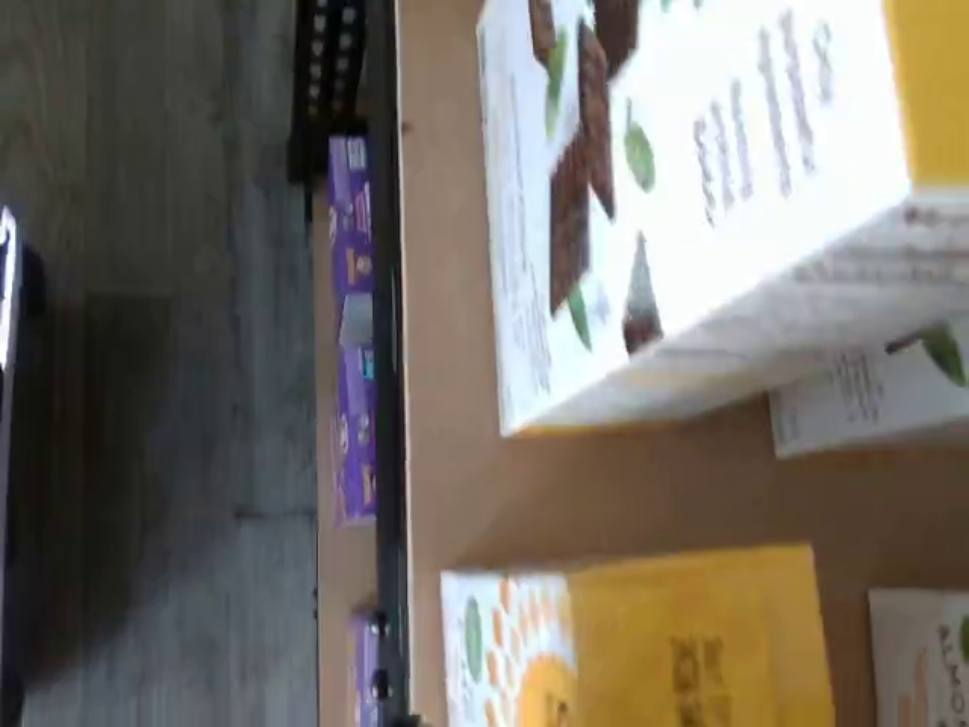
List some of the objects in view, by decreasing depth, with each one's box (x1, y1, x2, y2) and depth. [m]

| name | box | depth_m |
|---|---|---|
| purple box | [327, 138, 374, 295] | 0.773 |
| purple box | [348, 615, 379, 727] | 0.755 |
| white snack box | [869, 589, 969, 727] | 0.281 |
| white snack box | [771, 318, 969, 457] | 0.242 |
| white snack box | [441, 573, 575, 727] | 0.189 |
| white snack box | [477, 0, 969, 435] | 0.150 |
| yellow and white box | [442, 547, 834, 727] | 0.147 |

